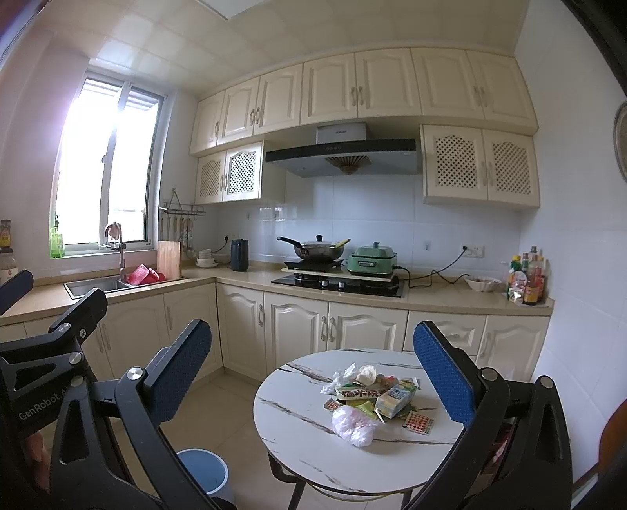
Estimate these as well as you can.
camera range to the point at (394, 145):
1093 millimeters
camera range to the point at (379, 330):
1118 millimeters
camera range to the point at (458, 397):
66 millimeters
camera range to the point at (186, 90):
1671 millimeters
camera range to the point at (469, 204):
1260 millimeters
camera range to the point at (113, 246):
1233 millimeters
